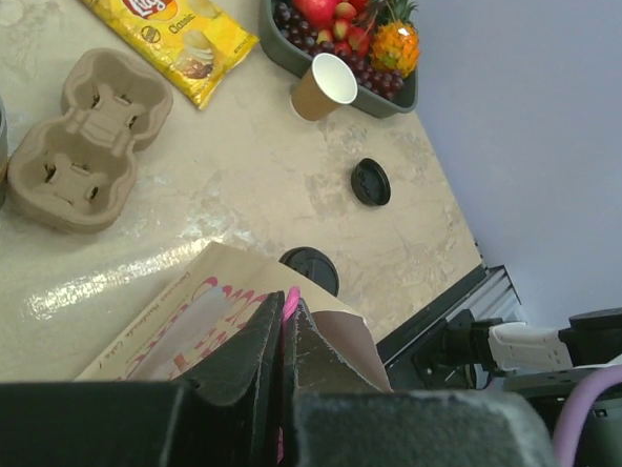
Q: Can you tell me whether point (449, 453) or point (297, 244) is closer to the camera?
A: point (449, 453)
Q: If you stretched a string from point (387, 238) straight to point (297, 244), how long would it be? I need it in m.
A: 0.200
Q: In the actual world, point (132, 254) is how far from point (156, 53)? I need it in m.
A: 0.277
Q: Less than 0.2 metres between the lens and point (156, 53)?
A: No.
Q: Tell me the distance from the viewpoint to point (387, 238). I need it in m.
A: 0.750
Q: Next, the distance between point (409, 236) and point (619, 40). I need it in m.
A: 0.474
